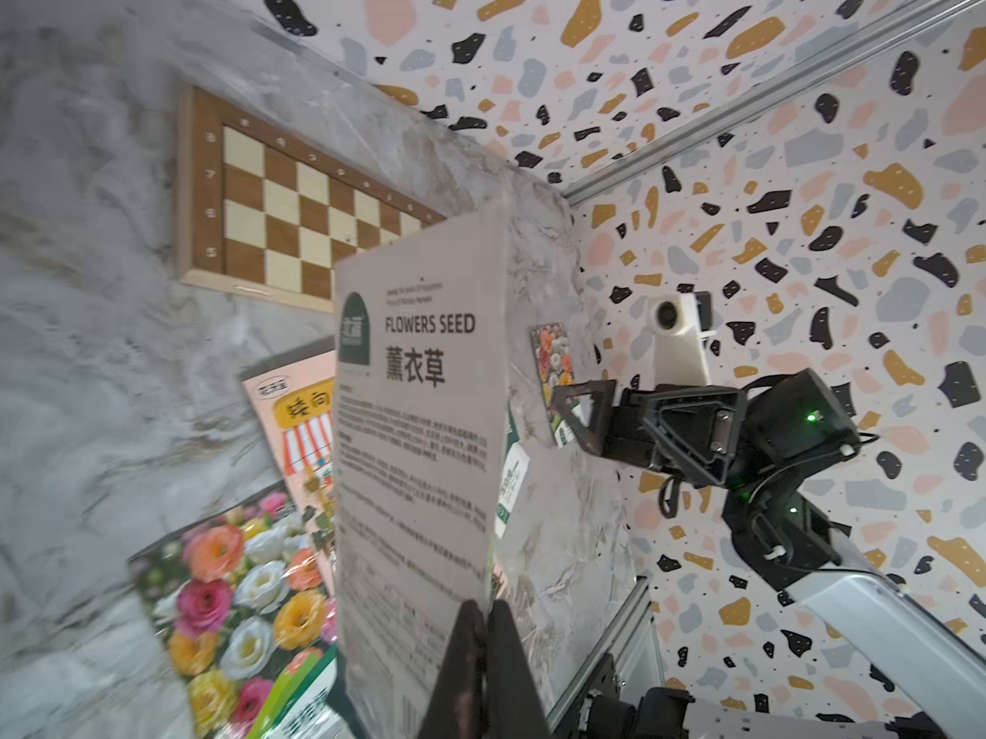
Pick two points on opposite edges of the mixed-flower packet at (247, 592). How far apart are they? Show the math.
Physical size ~ 13.1 cm
Edge pixels: (216, 516), (289, 695)
Size in the image = sqrt((289 - 216)**2 + (695 - 516)**2) = 193 px
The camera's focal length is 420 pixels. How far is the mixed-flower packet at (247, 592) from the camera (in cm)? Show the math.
Distance = focal length * physical size / size in the image = 420 * 13.1 / 193 = 28.5 cm
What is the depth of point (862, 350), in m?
0.636
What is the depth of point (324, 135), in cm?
38.9
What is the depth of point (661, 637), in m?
0.834
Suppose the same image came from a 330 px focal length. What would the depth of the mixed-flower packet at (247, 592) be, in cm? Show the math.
Distance = focal length * physical size / size in the image = 330 * 13.1 / 193 = 22.4 cm
